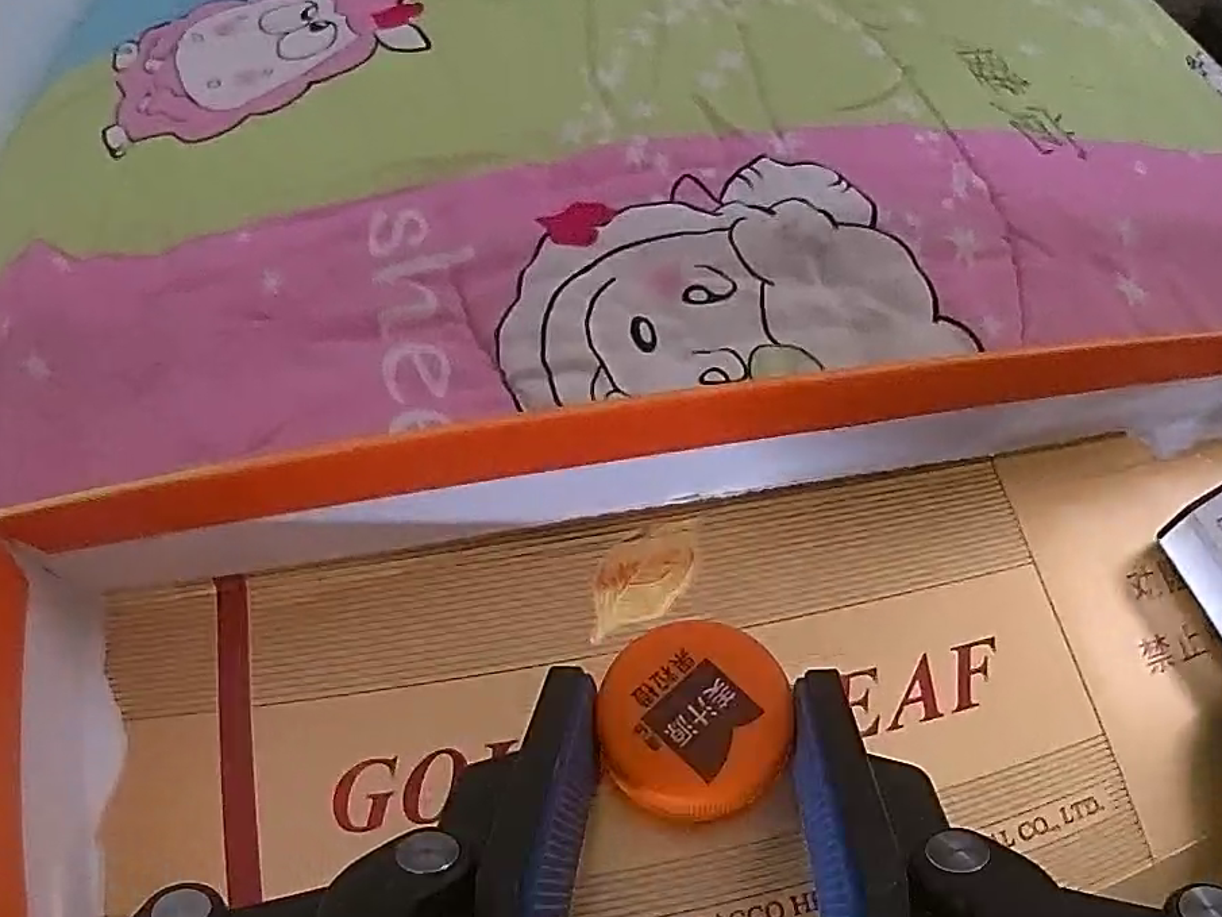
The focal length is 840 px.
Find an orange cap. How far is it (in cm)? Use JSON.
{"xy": [689, 706], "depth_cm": 11.7}
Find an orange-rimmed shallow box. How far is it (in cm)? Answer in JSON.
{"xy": [231, 675], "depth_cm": 12.6}
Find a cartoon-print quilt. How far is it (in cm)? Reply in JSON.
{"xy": [598, 103], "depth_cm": 21.4}
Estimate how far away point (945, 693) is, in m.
0.14
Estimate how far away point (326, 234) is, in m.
0.18
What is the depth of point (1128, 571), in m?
0.15
